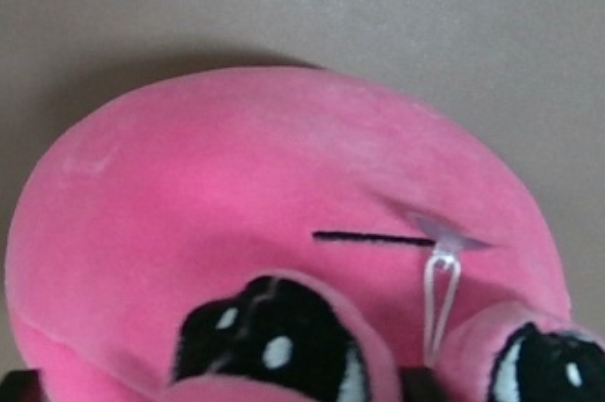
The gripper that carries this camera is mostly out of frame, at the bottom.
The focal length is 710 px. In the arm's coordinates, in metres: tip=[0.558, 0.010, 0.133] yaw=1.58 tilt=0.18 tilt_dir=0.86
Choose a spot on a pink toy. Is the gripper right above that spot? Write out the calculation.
Pink toy: pixel (245, 243)
Spot straight below the gripper: (194, 205)
Gap right in the image: about 0.007 m
Gap up in the image: about 0.033 m, after correcting for the viewing angle (in raw pixels, the point is below the landing spot)
Image right, in the arm's axes = (cos(yaw), sin(yaw)) = (cos(1.58), sin(1.58)) = (-0.009, 1.000)
Image up, in the arm's axes = (-sin(yaw), cos(yaw)) = (-1.000, -0.009)
Move = gap right * image right + gap up * image up = 0.007 * (-0.009, 1.000) + 0.033 * (-1.000, -0.009) = (-0.033, 0.007) m
New position = tip + move = (0.558, 0.010) + (-0.033, 0.007) = (0.525, 0.017) m
Length of the move = sqrt((-0.033)^2 + 0.007^2) = 0.034 m
Lined up (within 0.02 m)? 0.034 >= 0.02, so no
